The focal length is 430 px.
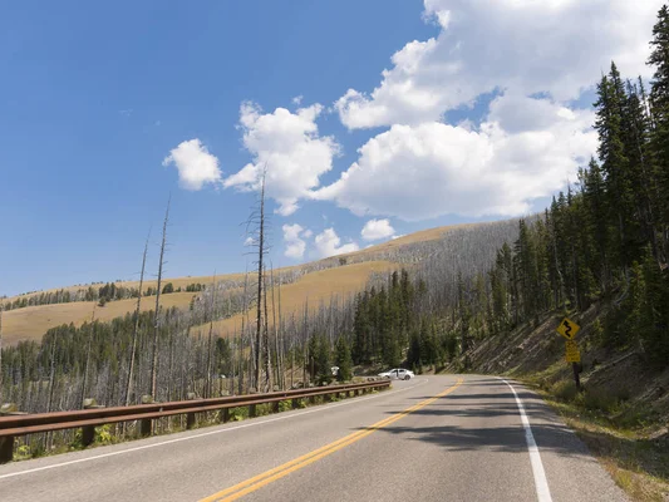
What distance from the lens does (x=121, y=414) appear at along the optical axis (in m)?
10.3

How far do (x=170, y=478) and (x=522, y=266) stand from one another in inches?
3060

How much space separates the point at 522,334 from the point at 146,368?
64300 millimetres

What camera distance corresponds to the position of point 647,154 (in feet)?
113

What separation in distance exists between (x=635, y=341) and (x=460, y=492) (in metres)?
20.4

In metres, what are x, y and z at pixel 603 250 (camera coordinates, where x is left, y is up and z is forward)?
(-28.79, 0.07, 47.06)

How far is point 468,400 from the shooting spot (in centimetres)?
1883

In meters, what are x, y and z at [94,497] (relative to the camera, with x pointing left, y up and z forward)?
(2.95, -3.03, 5.22)

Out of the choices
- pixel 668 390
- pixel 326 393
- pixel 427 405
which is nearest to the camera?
pixel 668 390

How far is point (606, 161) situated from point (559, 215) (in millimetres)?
26006

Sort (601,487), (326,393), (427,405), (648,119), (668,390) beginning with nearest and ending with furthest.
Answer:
(601,487) < (668,390) < (427,405) < (326,393) < (648,119)

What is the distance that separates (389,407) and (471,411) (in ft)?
10.7

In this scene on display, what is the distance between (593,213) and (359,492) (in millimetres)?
51331

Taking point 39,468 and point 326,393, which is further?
point 326,393

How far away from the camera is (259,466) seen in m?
6.76

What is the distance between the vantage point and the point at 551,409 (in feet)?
50.0

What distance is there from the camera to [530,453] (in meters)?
7.58

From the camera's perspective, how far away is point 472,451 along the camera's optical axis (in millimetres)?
7973

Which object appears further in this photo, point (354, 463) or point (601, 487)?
point (354, 463)

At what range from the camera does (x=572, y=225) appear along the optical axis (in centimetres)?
5709

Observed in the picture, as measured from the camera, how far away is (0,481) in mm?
6147

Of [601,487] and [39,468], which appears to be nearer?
[601,487]

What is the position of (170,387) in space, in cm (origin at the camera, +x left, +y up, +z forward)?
(2162, -1787, 5606)
